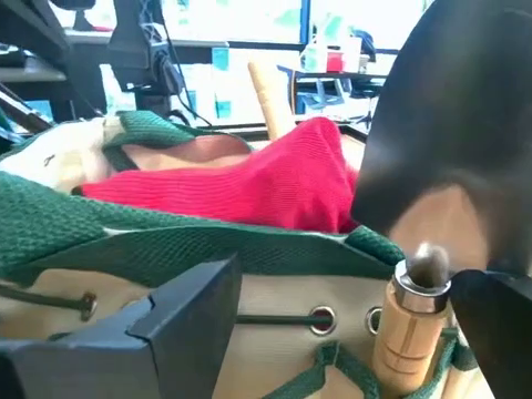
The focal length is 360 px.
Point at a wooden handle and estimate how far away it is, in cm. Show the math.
Position in the image: (409, 330)
Endpoints: (377, 337), (433, 349)
Size in pixels = √((433 − 377)² + (349 − 337)²) = 57 px
Physical size ≈ 1.6 cm
Depth = focal length × physical size ÷ size in pixels = 360 × 1.6 ÷ 57 = 10.1 cm
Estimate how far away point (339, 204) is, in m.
0.141
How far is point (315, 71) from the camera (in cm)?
232.5
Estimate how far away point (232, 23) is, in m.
3.234
